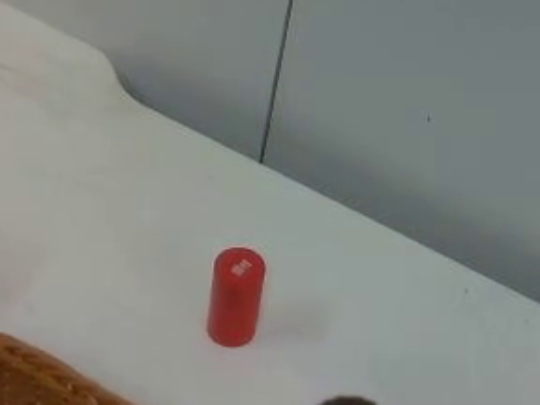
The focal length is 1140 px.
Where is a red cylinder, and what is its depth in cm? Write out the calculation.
Position in the image: (237, 285)
Endpoints: (212, 293), (260, 300)
Apparent size = sqrt((260 - 212)**2 + (300 - 293)**2) = 49 px
True size ~ 2.7 cm
Depth = focal length * true size / apparent size = 1140 * 2.7 / 49 = 62.8 cm
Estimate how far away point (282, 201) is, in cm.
78.6
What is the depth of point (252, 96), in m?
0.76
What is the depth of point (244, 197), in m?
0.78
